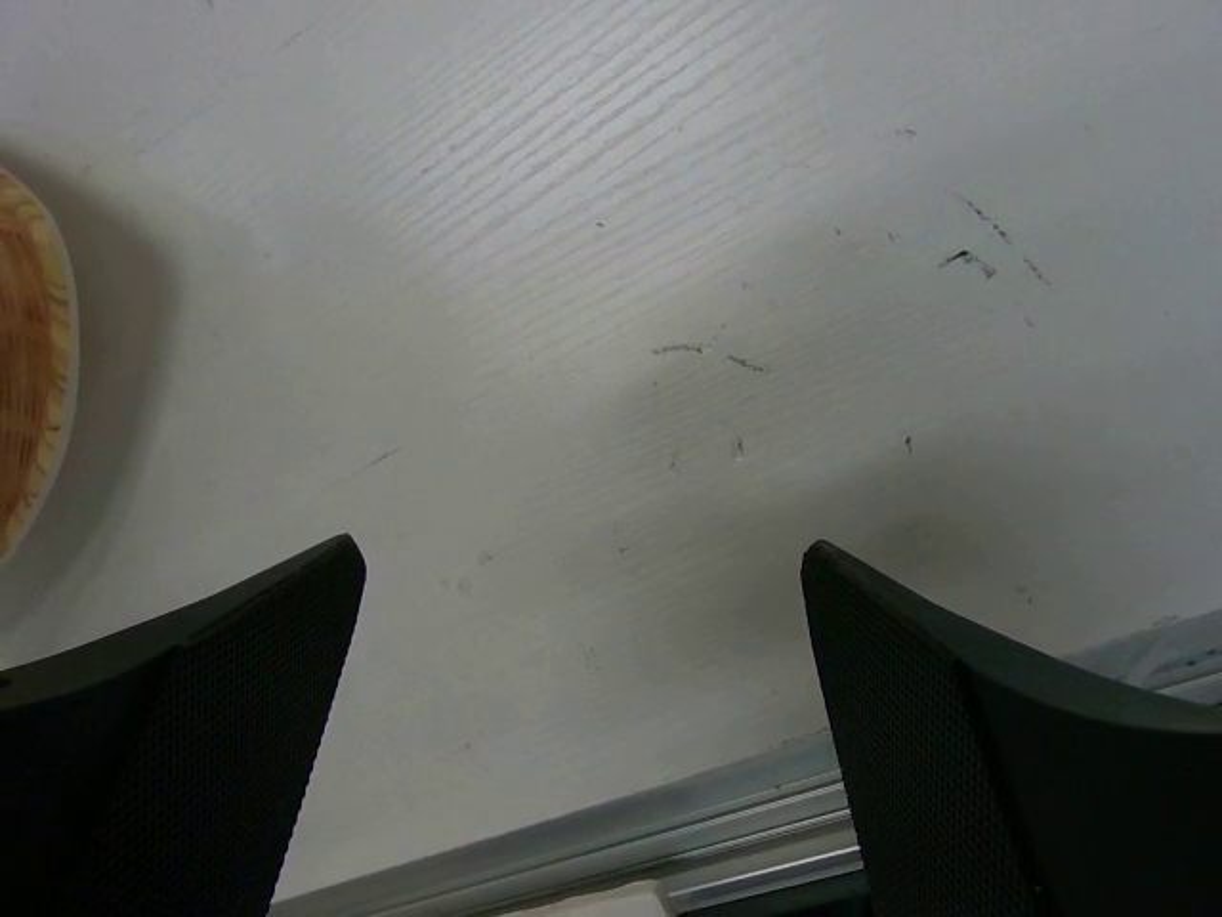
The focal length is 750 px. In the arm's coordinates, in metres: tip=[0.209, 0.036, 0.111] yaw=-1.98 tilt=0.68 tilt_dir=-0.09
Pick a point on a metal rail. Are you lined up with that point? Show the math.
Metal rail: pixel (669, 841)
Going straight down, the gripper lands at: (667, 450)
Offset right in the image: about 0.004 m
Offset up in the image: about -0.157 m
Image right, in the arm's axes = (cos(yaw), sin(yaw)) = (cos(-1.98), sin(-1.98)) = (-0.398, -0.917)
Image up, in the arm's axes = (-sin(yaw), cos(yaw)) = (0.917, -0.398)
Move = offset right * image right + offset up * image up = 0.004 * (-0.398, -0.917) + (-0.157) * (0.917, -0.398) = (-0.146, 0.059) m
Goal = tip + move = (0.209, 0.036) + (-0.146, 0.059) = (0.063, 0.095) m
Length of the move = sqrt((-0.146)^2 + 0.059^2) = 0.157 m
Lined up (within 0.02 m)? 0.157 >= 0.02, so no
